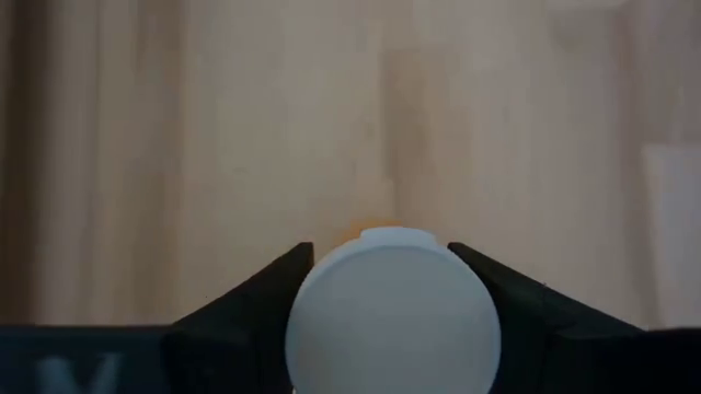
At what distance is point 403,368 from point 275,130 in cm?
14.7

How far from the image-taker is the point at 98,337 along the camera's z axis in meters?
0.03

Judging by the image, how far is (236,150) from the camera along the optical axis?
19.0 cm

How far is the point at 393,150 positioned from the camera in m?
0.19

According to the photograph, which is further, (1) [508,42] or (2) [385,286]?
(1) [508,42]

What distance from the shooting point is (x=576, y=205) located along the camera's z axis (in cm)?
18.9

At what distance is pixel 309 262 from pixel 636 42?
0.22 metres

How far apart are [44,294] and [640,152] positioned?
327mm

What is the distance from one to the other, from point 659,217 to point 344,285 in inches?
7.99

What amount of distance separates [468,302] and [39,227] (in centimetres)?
22.1

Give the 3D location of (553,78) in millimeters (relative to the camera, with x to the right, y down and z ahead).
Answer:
(111, -67, 194)

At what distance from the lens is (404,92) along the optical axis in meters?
0.19

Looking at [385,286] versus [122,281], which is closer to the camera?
[385,286]

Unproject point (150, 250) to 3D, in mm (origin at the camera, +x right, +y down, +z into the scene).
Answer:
(-107, 26, 186)

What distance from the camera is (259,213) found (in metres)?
0.19

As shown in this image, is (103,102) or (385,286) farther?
(103,102)

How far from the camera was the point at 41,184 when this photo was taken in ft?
0.61

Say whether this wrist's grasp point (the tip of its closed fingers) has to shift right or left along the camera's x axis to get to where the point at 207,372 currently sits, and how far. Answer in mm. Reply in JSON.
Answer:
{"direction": "left", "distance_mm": 27}

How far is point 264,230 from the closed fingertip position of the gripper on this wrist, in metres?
0.10

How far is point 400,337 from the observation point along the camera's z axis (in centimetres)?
7.4

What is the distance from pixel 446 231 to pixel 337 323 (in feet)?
0.41

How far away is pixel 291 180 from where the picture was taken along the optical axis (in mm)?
189

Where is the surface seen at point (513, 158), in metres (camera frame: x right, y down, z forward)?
(0.086, -0.023, 0.191)

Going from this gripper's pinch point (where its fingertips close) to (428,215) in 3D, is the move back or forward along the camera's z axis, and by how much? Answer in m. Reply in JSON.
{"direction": "forward", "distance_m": 0.079}

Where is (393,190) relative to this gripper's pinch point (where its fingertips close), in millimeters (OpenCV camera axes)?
(12, -24, 79)
